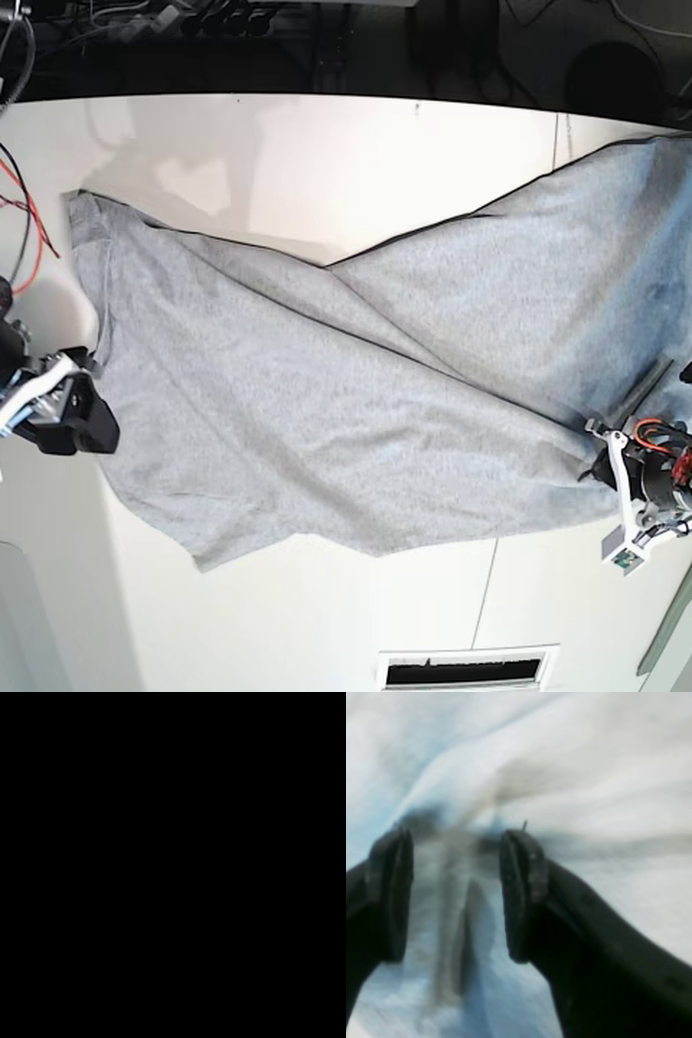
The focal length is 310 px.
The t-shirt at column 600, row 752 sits 16 cm from the camera.
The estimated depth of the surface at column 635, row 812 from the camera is 16 cm.
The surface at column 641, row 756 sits 16 cm from the camera.
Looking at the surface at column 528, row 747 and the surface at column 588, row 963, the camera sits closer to the surface at column 588, row 963.
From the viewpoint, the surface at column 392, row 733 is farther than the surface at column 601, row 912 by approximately 8 cm.
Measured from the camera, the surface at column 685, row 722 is 16 cm away.
